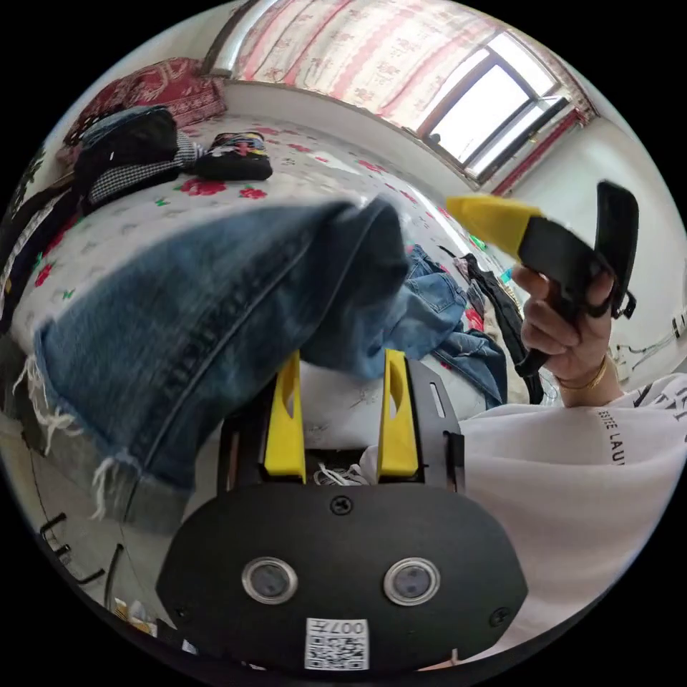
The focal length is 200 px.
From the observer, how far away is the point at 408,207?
106.9 centimetres

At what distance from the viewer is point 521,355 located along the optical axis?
0.702m

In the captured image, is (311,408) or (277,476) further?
(311,408)

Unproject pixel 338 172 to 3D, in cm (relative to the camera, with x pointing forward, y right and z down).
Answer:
(85.3, -3.6, -95.7)

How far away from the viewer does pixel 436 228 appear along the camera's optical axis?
1118mm

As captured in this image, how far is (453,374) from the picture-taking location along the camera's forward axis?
1.737 feet

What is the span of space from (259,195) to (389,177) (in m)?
1.386

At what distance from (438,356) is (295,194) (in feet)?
2.329

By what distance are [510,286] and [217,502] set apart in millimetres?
2230

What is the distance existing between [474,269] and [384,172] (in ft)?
3.823

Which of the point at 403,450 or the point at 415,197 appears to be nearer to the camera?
the point at 403,450

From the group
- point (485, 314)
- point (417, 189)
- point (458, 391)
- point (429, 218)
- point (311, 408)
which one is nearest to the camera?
point (311, 408)

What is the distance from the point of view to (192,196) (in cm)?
38.1

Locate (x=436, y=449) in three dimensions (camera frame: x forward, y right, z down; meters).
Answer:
(0.067, 0.035, 0.038)

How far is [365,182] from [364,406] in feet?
4.013

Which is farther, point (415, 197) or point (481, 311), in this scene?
point (415, 197)

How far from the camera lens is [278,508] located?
0.143 ft

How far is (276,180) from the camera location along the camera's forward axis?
57.2 centimetres

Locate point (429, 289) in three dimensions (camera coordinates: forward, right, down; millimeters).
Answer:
(575, 256, -183)

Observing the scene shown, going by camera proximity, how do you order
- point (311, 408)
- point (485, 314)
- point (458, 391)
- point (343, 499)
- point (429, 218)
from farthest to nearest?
point (429, 218) → point (485, 314) → point (458, 391) → point (311, 408) → point (343, 499)

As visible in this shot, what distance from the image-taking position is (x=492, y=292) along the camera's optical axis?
83.9 centimetres

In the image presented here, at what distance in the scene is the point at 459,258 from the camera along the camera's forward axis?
971 mm

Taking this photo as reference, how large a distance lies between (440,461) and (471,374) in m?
0.605
